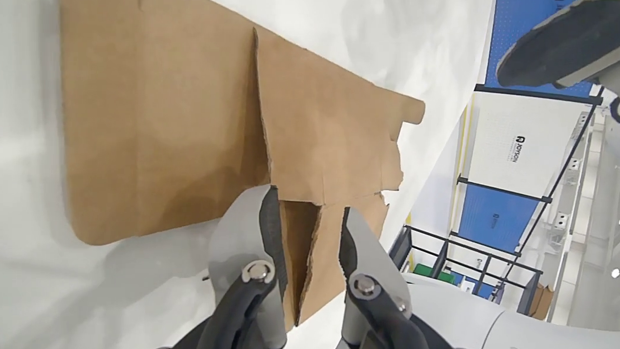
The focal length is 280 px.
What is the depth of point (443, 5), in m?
0.276
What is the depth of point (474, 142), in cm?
340.4
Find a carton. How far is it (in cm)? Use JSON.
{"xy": [160, 138], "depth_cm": 9.4}
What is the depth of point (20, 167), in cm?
6.7
